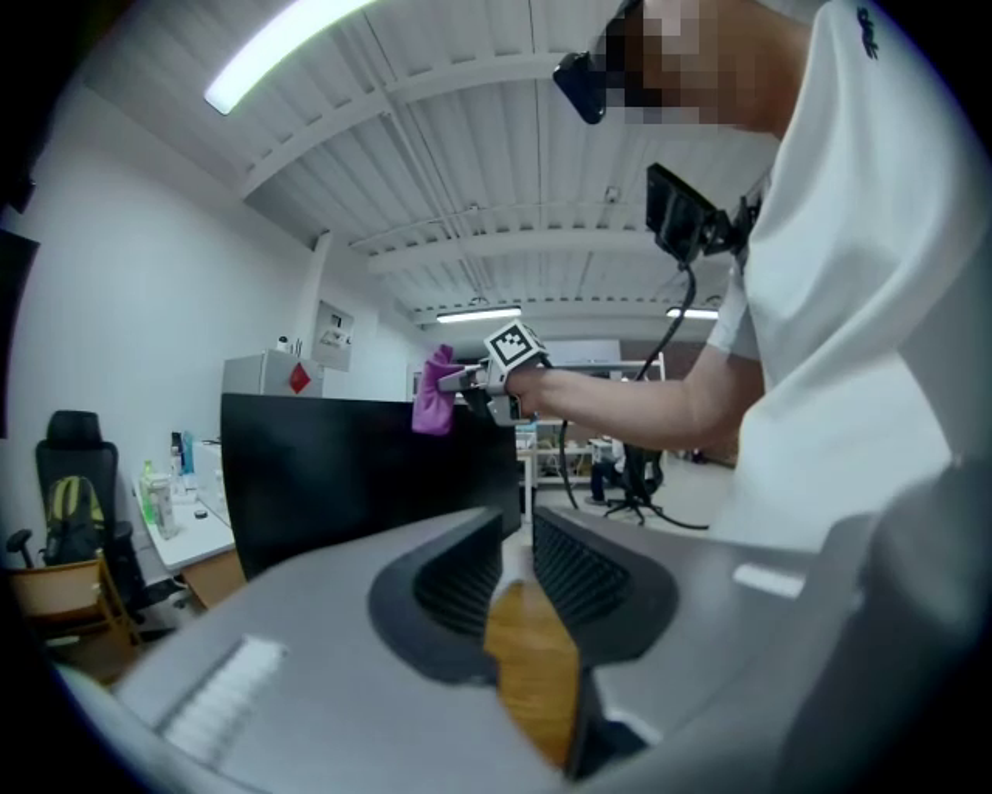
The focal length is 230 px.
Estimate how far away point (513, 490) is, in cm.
58.0
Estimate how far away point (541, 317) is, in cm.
366.1
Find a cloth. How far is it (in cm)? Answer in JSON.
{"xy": [431, 402], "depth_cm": 38.9}
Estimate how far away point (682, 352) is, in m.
4.682
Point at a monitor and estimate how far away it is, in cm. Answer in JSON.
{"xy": [358, 464], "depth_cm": 29.3}
